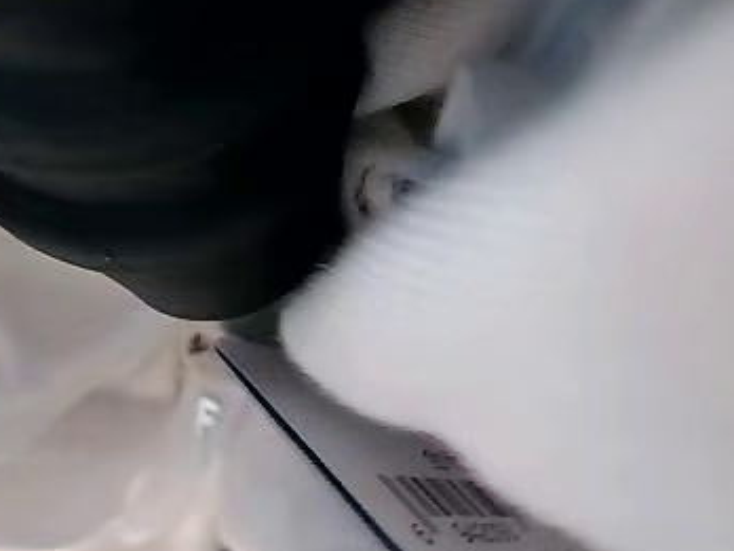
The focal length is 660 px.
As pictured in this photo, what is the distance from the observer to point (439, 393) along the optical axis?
67 mm

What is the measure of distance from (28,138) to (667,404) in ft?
0.215

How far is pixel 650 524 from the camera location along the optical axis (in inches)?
2.41

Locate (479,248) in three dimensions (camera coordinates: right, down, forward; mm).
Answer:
(11, -3, 65)

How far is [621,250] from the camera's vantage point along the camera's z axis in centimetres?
5.8

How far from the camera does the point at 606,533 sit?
2.50 inches

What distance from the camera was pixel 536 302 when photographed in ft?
0.212

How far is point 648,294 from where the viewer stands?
58 mm

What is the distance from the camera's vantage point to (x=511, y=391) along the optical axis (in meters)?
0.064

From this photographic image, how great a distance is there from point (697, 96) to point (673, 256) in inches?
0.52

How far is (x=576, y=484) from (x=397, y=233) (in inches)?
1.22

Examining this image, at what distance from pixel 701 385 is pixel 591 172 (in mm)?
22

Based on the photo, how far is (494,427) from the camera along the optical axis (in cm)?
6.5

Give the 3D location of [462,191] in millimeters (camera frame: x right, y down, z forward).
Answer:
(10, -8, 66)

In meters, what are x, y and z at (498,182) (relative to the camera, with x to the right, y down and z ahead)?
(0.013, -0.009, 0.063)

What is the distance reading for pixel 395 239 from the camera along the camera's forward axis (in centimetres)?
6.9

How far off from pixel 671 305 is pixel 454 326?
21mm

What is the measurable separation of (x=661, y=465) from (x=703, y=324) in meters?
0.015
